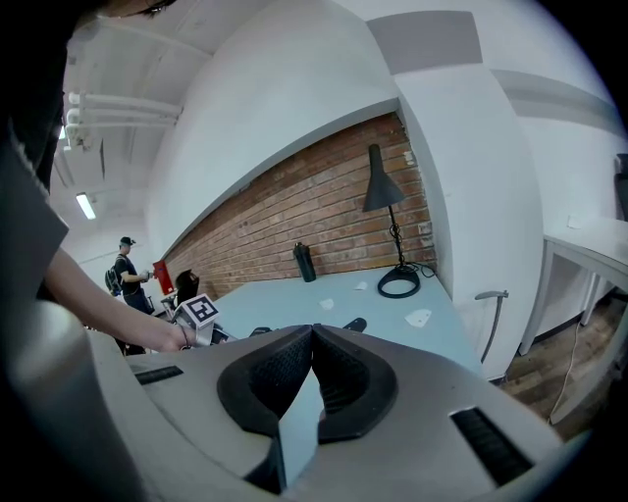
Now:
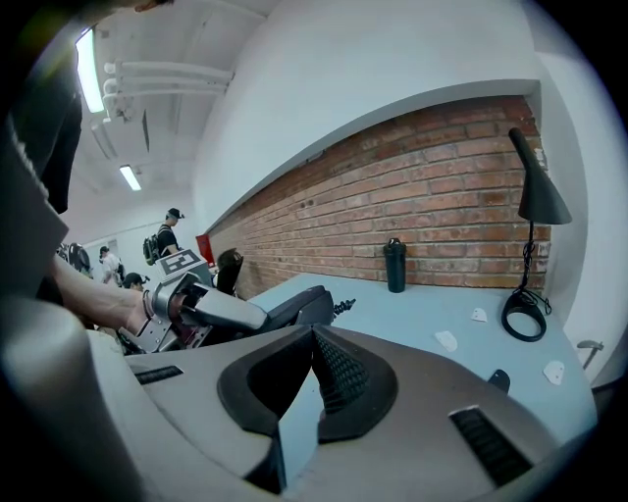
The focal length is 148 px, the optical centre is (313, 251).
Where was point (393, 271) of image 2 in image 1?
[304, 266]
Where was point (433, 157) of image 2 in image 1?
[320, 180]
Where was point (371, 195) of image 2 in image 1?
[284, 214]
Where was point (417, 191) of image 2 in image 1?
[312, 207]
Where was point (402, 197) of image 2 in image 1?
[303, 212]
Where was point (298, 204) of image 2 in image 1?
[237, 225]
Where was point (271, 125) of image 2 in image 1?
[210, 163]
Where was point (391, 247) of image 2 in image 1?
[297, 249]
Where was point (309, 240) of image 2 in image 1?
[248, 254]
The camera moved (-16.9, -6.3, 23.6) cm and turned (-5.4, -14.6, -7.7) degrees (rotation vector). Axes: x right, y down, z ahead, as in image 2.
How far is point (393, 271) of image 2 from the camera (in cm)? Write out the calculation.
In image 1: (304, 266)
Lens distortion: too large to triangulate
Depth ~ 51.5 cm
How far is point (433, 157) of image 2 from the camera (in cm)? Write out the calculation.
In image 1: (320, 180)
Lens distortion: too large to triangulate
Depth ~ 38.4 cm
